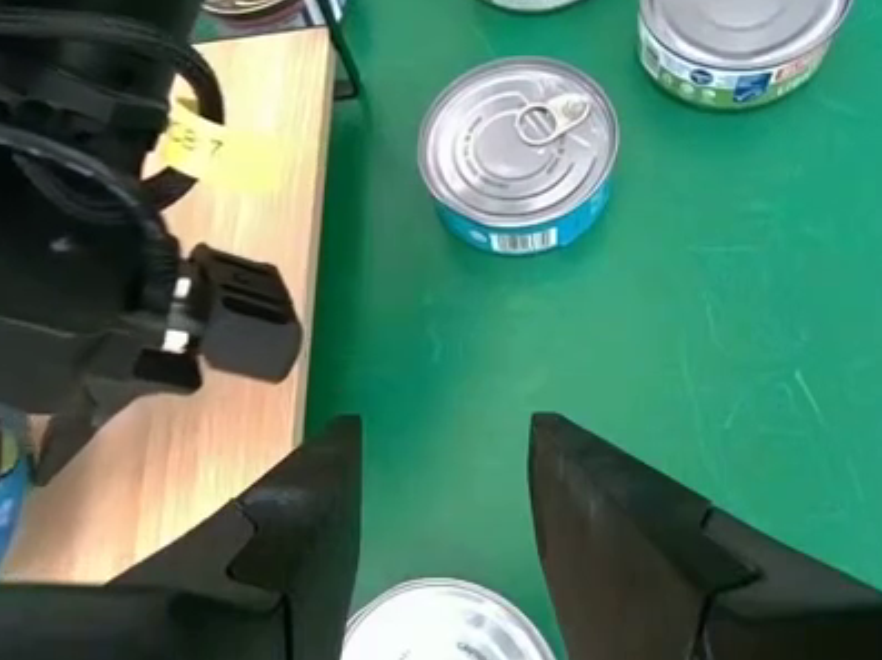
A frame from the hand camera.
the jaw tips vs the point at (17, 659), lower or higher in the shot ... higher
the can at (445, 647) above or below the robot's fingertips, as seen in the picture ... below
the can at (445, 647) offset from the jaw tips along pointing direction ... 10 centimeters
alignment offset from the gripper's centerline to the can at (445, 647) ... right by 1 centimeter and down by 14 centimeters
